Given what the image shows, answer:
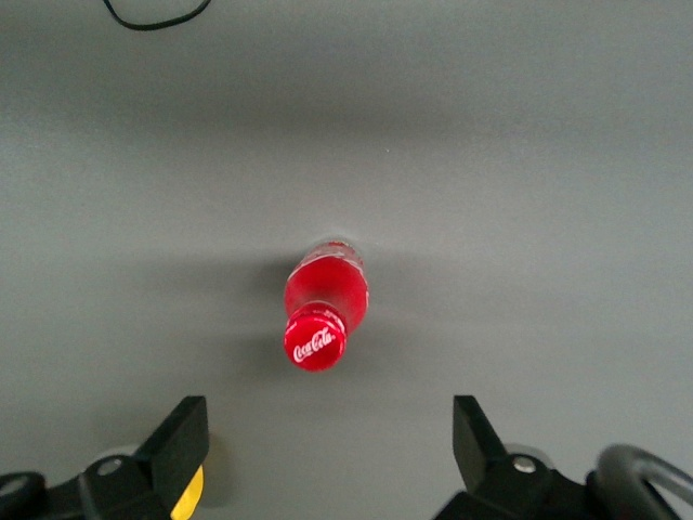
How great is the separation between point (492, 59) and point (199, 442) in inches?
13.26

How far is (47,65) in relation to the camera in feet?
1.081

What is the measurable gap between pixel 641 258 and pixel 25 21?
540 millimetres

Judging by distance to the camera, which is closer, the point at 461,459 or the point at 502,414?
the point at 461,459

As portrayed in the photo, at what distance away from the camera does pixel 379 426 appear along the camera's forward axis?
1.247 feet

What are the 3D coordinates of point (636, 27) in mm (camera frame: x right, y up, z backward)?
(226, 185, -329)

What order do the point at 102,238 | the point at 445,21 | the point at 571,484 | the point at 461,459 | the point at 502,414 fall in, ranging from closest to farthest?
the point at 571,484 → the point at 461,459 → the point at 445,21 → the point at 102,238 → the point at 502,414

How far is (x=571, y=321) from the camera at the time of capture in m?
0.366

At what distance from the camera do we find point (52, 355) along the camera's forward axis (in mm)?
368

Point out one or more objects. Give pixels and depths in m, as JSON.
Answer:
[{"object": "coke bottle", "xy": [323, 304], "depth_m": 0.187}]

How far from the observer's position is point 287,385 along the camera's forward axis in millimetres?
373

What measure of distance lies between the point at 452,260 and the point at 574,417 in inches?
7.44

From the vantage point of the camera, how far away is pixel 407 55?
0.330 meters

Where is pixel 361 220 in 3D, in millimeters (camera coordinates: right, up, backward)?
(8, 34, -351)

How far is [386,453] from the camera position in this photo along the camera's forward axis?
385 millimetres

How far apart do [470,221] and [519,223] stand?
42mm

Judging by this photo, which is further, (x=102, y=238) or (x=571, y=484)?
(x=102, y=238)

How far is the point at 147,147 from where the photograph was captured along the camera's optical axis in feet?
1.116
